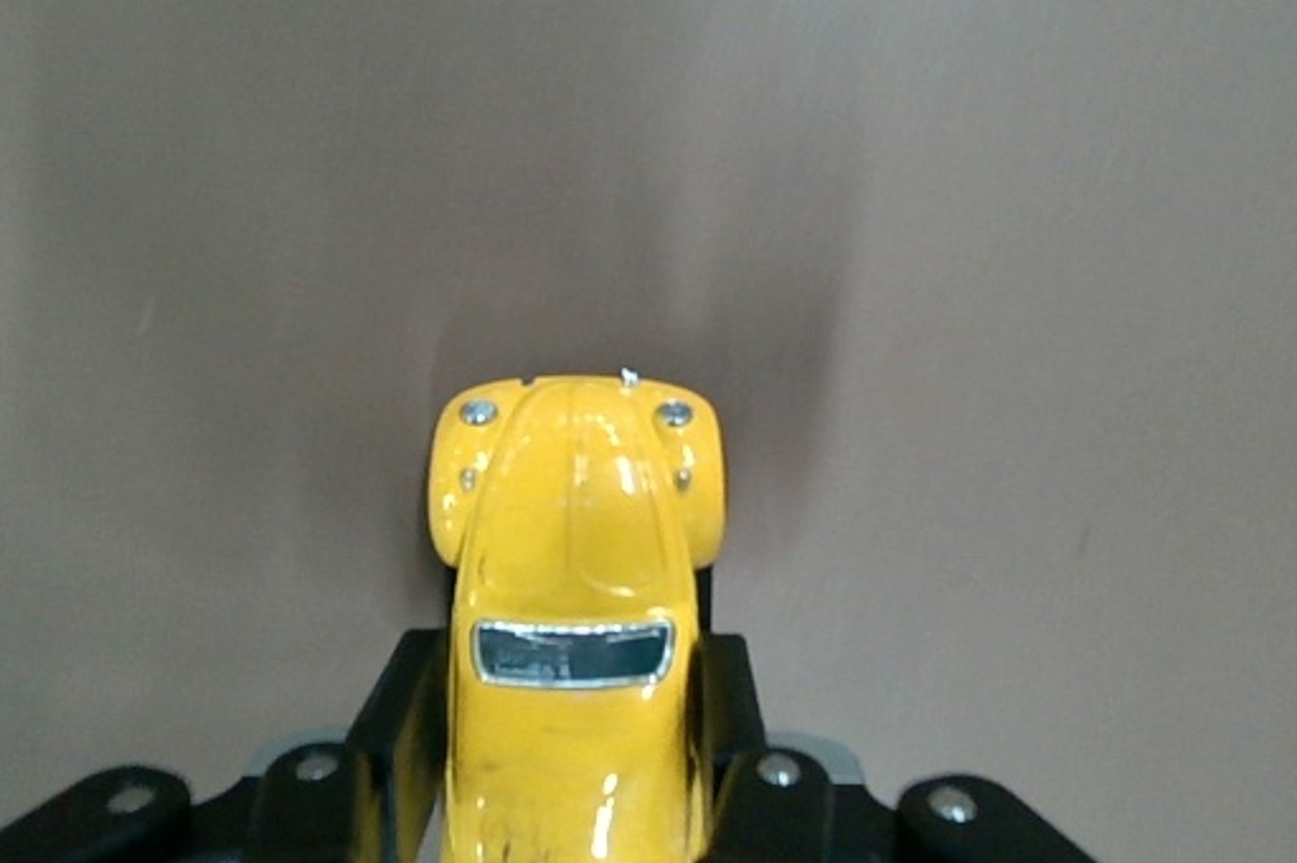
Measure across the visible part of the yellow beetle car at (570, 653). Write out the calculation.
True size ≈ 3.4 cm
Edges: (453, 653), (694, 653)
Size in pixels = 694 − 453 = 241 px
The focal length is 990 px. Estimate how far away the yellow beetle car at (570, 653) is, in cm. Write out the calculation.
Distance = focal length × true size / size in pixels = 990 × 3.4 / 241 = 14.0 cm
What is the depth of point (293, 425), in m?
0.17
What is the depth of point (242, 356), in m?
0.17
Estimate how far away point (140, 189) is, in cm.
16.4
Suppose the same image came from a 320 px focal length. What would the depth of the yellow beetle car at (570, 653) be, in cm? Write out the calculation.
Distance = focal length × true size / size in pixels = 320 × 3.4 / 241 = 4.5 cm
